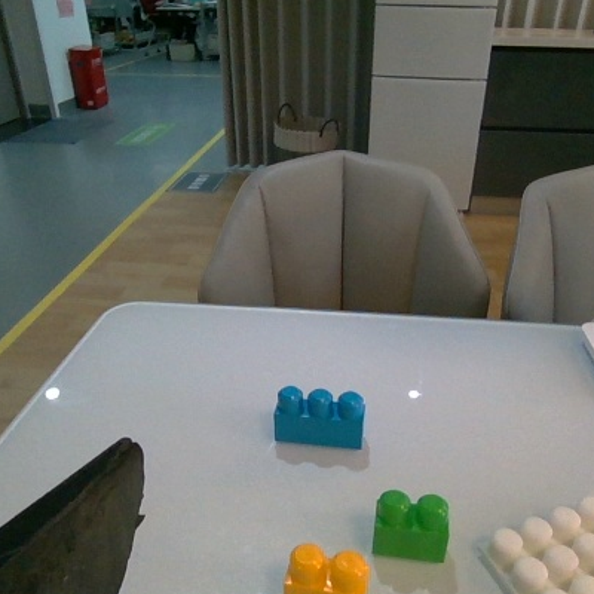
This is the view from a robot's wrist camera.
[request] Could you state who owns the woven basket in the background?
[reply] The photo cannot show that.
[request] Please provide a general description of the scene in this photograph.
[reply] Several colourful toy building blocks rest on a glossy white table, with a white object covered in rounded bumps at the lower right and a dark gripper part at the lower left. Padded chairs stand on the far side of the table. Behind them are a curtain, cabinets and a floor area marked with a yellow line.
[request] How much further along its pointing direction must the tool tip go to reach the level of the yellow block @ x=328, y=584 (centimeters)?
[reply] 22
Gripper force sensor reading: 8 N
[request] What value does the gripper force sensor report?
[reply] It reports 8 N.
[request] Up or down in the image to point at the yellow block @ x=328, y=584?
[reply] down
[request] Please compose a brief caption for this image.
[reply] Colourful toy blocks are arranged on a white table before padded chairs.
